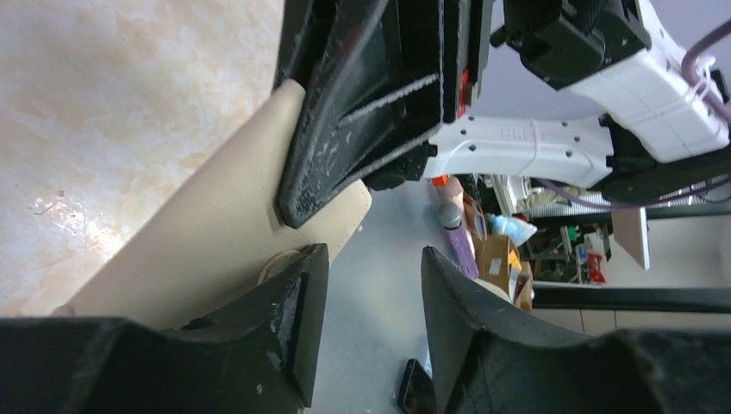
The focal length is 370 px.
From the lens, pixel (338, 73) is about 12 cm away.
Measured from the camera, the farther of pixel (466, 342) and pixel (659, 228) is pixel (659, 228).
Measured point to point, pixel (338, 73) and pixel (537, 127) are 34 cm apart.
